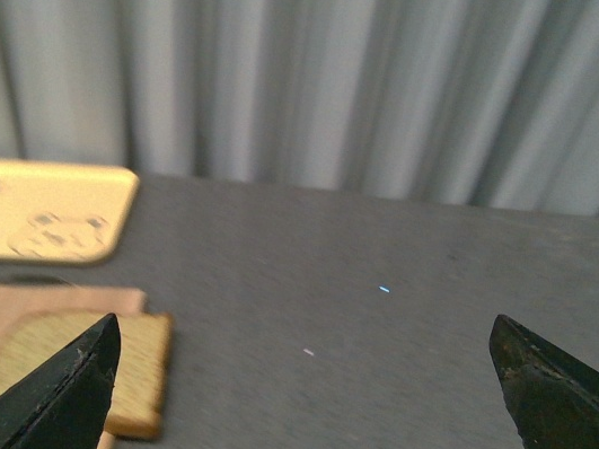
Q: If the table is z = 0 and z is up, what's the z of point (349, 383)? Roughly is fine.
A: It's 0 inches up.
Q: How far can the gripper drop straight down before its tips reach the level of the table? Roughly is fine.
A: I'd estimate 11 inches.
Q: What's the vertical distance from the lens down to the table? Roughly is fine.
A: The camera is at 14 inches.
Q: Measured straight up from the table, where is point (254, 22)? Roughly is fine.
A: It's 9 inches up.
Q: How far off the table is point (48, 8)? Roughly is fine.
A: Its height is 9 inches.
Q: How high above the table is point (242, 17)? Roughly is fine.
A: It's 10 inches up.
